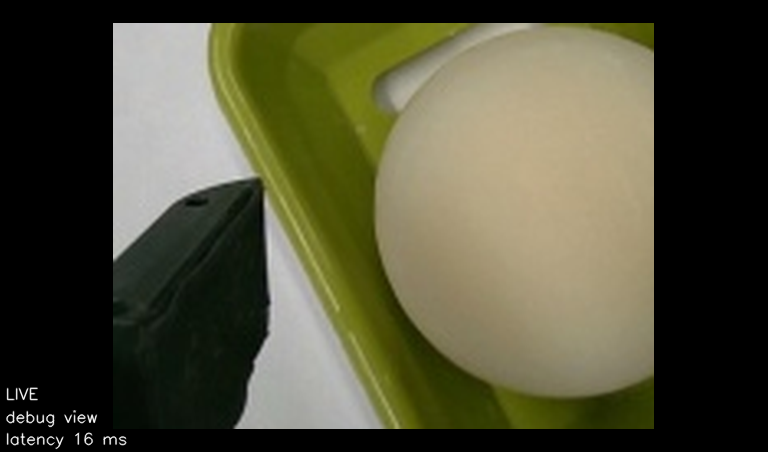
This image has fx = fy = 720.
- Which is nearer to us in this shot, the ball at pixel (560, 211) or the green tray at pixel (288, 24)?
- The ball
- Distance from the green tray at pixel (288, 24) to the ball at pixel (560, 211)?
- 7.0 cm
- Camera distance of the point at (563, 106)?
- 11.8 cm
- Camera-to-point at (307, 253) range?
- 13.7 cm
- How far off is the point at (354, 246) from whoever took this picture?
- 14.1 cm
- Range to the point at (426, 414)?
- 13.6 cm
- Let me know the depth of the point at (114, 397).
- 6.9 cm
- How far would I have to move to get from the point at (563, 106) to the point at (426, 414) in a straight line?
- 6.2 cm
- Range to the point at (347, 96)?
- 16.0 cm
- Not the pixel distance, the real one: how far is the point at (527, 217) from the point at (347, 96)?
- 5.9 cm
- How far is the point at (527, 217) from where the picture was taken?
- 12.0 cm
